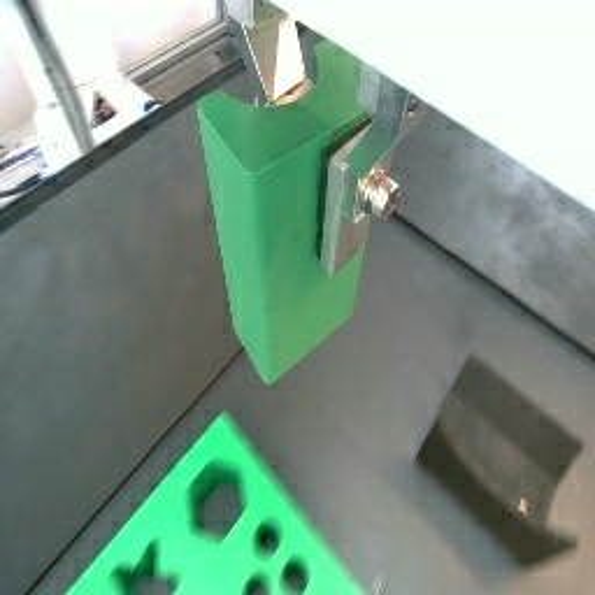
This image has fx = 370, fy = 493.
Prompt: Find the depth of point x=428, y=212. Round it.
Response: Looks like 53 centimetres.

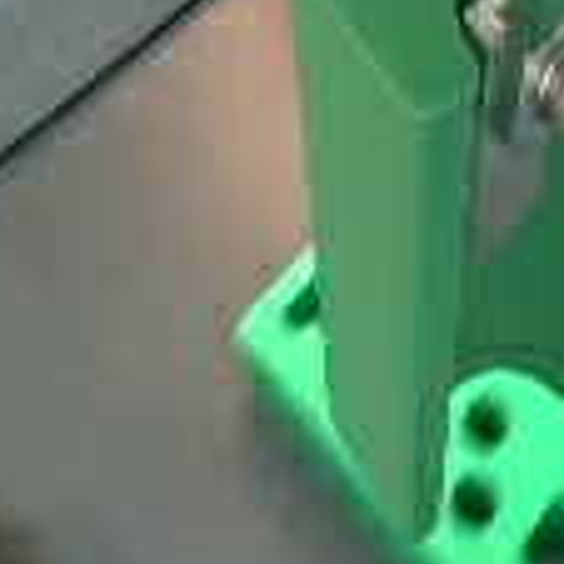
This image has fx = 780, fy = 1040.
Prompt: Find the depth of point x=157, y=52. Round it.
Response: Looks like 57 centimetres.

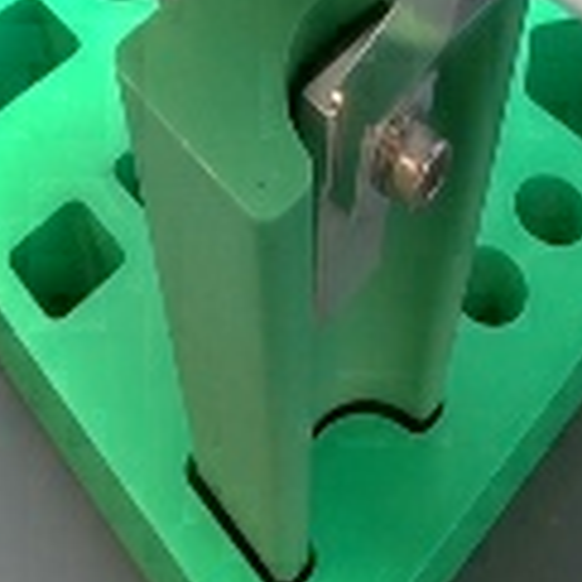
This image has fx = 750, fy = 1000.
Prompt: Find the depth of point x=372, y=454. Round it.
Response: Looks like 19 centimetres.

